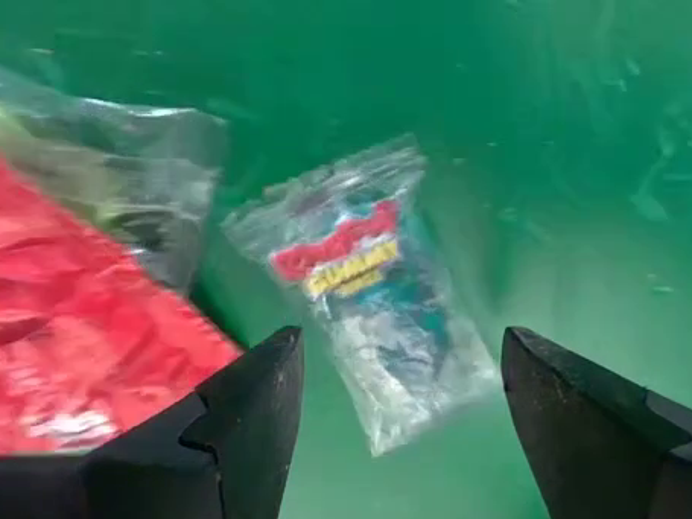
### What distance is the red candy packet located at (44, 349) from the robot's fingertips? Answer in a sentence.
The gap is 8.0 centimetres.

